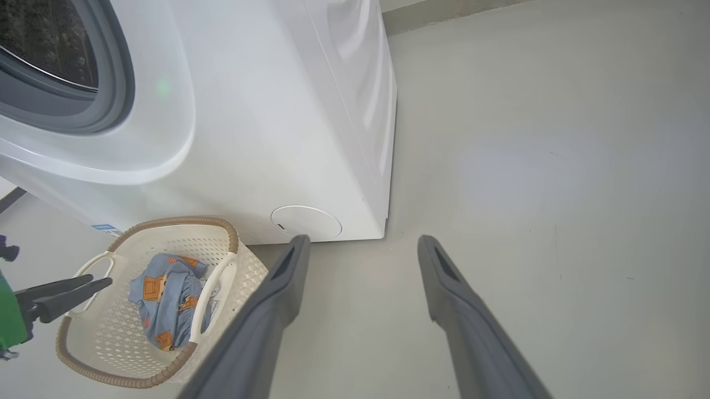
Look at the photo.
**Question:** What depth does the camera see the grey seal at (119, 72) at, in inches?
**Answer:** about 9.9 in

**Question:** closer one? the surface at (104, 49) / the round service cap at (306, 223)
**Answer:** the surface at (104, 49)

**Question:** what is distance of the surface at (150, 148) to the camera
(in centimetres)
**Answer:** about 33.3 cm

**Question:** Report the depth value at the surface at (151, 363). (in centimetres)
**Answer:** about 41.9 cm

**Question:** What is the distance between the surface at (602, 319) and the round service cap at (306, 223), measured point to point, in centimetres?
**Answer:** about 38.4 cm

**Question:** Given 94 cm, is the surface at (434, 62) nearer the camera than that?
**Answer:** yes

